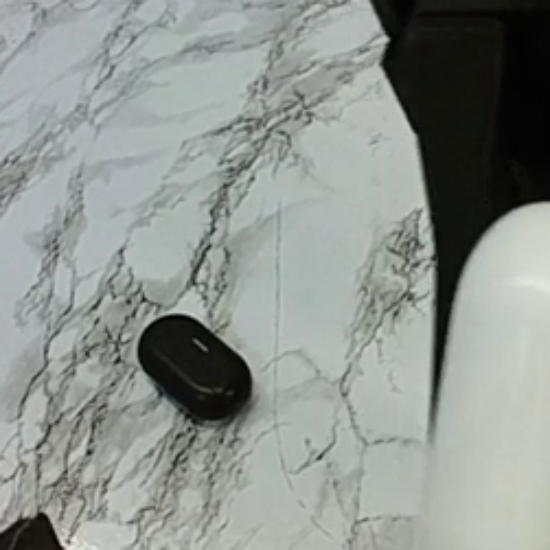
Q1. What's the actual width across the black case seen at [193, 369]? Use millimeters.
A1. approx. 40 mm

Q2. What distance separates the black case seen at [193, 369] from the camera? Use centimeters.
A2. approx. 34.8 cm

